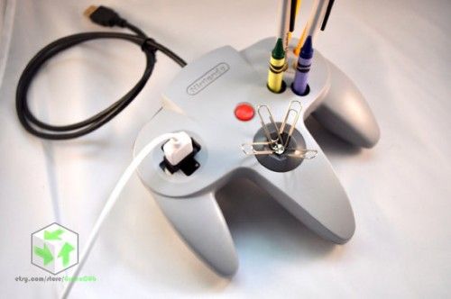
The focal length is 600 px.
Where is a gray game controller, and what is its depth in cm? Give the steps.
Position in the image: (226, 158)
Edges: (142, 178), (371, 112)
Size in pixels = sqrt((371 - 142)^2 + (178 - 112)^2) = 238 px
True size: about 14.7 cm
Distance from the camera = focal length * true size / size in pixels = 600 * 14.7 / 238 = 37.1 cm
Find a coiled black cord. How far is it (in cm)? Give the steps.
Position in the image: (69, 42)
Edges: (23, 123), (143, 33)
Size in pixels = sqrt((143 - 23)^2 + (123 - 33)^2) = 150 px
True size: about 10.7 cm
Distance from the camera = focal length * true size / size in pixels = 600 * 10.7 / 150 = 42.8 cm
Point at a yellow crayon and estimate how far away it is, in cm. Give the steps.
Position in the image: (277, 67)
Edges: (274, 92), (280, 39)
Size in pixels = sqrt((280 - 274)^2 + (92 - 39)^2) = 53 px
True size: about 3.3 cm
Distance from the camera = focal length * true size / size in pixels = 600 * 3.3 / 53 = 37.4 cm
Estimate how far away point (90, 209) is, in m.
0.398
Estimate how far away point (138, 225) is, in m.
0.391
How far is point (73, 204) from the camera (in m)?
0.399
